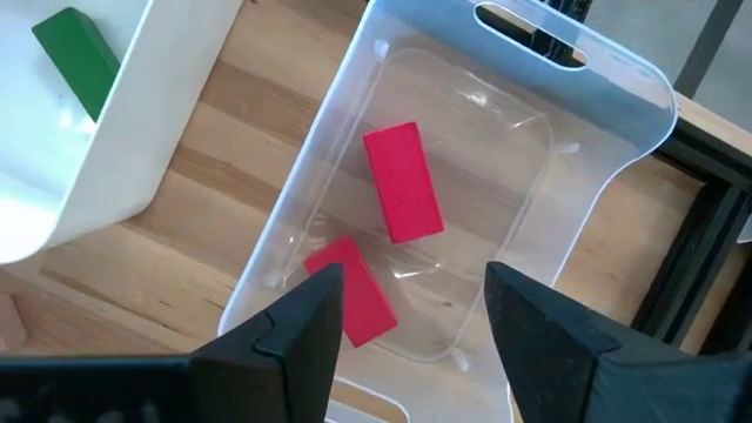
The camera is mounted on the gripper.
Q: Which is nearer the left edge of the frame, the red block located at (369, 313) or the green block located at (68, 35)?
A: the green block
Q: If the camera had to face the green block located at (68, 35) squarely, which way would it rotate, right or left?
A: left
